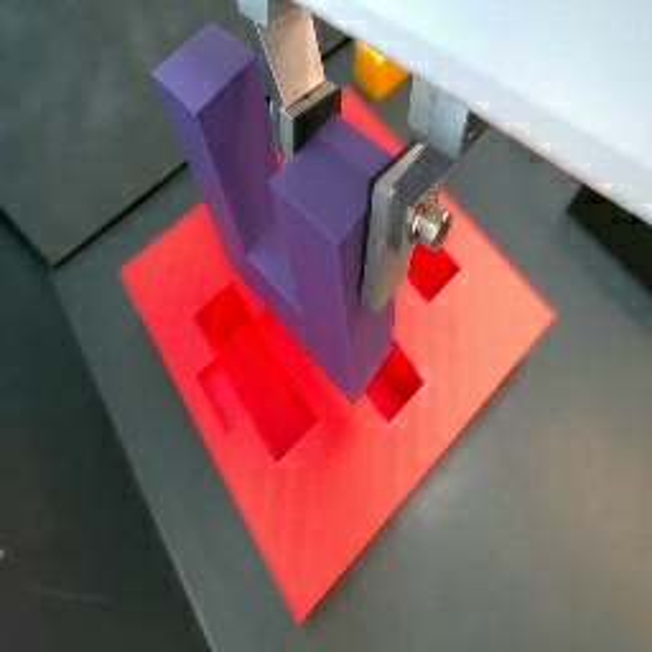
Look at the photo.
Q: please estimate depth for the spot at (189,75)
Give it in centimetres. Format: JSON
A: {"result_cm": 16.0}
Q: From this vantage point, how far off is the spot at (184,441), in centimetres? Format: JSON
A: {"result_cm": 31.4}
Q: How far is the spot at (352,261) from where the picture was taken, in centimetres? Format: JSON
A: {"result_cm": 13.2}
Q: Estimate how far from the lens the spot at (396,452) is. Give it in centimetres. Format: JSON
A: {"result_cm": 25.2}
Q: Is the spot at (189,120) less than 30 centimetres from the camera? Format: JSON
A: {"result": true}
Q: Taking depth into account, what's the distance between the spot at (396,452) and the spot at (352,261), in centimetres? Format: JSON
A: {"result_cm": 14.7}
